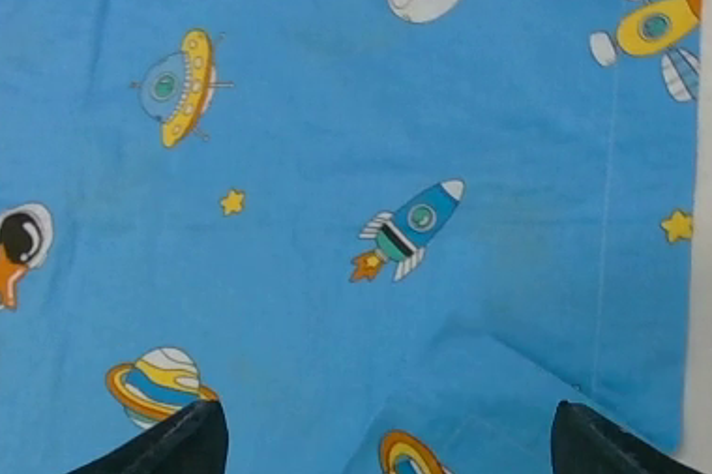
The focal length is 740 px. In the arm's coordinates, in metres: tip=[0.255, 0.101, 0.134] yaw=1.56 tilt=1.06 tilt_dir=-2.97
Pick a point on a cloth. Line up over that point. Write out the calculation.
Cloth: pixel (319, 148)
Spot straight below the gripper: (504, 429)
Error right in the picture ≈ -0.076 m
Error up in the picture ≈ 0.120 m
Picture right, in the arm's axes = (cos(yaw), sin(yaw)) = (cos(1.56), sin(1.56)) = (0.011, 1.000)
Picture up, in the arm's axes = (-sin(yaw), cos(yaw)) = (-1.000, 0.011)
Move = error right · picture right + error up · picture up = -0.076 · (0.011, 1.000) + 0.120 · (-1.000, 0.011) = (-0.121, -0.075) m
Goal = tip + move = (0.255, 0.101) + (-0.121, -0.075) = (0.134, 0.026) m
Distance to move = √((-0.121)² + (-0.075)²) = 0.142 m
Lined up before the move (within 0.02 m)? 0.142 ≥ 0.02, so no
